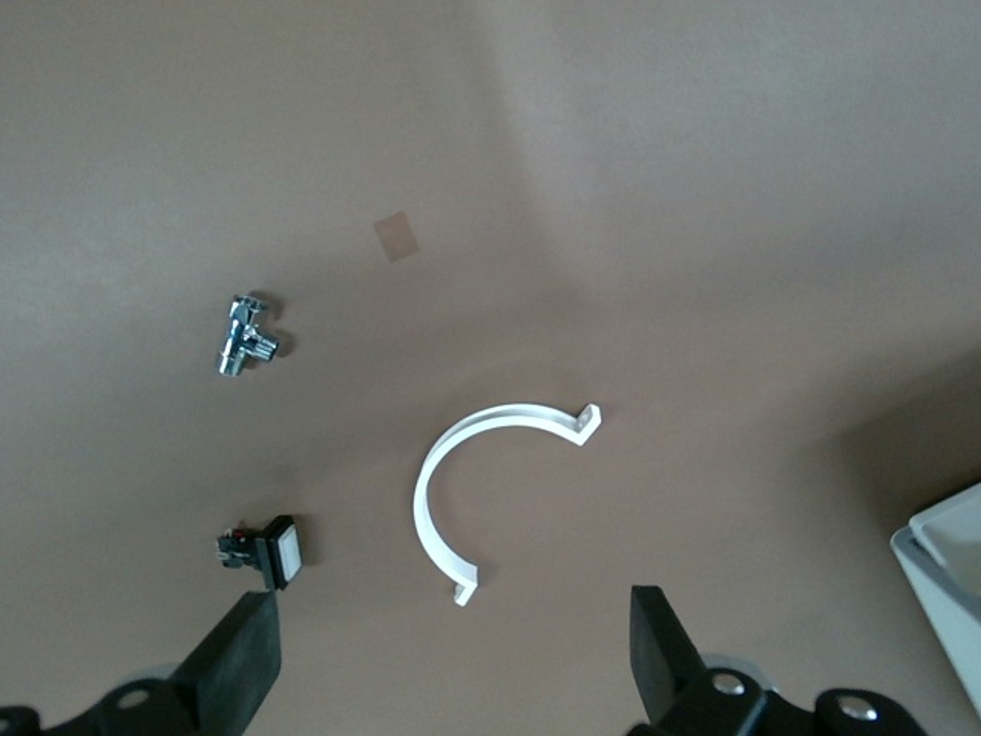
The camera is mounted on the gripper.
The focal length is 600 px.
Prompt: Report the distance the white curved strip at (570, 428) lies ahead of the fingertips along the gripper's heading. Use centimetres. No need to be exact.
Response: Roughly 28 centimetres.

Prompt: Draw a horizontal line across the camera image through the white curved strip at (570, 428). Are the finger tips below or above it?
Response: Below.

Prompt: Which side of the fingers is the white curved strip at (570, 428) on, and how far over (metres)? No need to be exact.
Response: Right 0.07 metres.

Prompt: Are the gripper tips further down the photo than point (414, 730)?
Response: No.

